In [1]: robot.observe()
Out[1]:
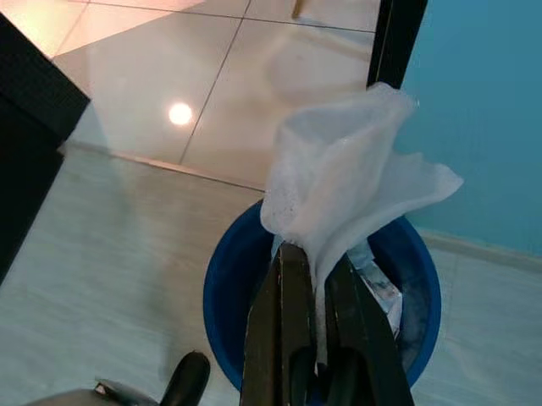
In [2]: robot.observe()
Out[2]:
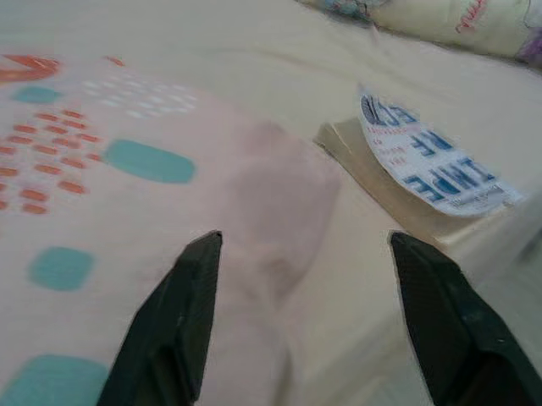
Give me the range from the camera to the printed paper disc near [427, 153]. approx. 0.360 metres
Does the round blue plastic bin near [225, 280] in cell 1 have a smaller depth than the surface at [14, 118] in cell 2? nope
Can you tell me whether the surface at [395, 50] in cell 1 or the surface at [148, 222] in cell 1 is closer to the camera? the surface at [395, 50] in cell 1
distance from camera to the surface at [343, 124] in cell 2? approx. 0.387 metres
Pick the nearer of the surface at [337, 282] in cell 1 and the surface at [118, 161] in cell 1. the surface at [337, 282] in cell 1
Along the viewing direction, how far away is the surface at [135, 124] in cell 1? approx. 0.909 metres
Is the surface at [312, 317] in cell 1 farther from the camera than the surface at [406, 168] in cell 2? nope
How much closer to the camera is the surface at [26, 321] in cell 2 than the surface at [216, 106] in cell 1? 0.785 metres
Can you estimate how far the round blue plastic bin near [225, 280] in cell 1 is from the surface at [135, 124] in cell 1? approx. 0.620 metres
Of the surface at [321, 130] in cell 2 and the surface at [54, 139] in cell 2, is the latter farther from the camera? nope
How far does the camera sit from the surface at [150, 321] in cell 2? approx. 0.071 metres
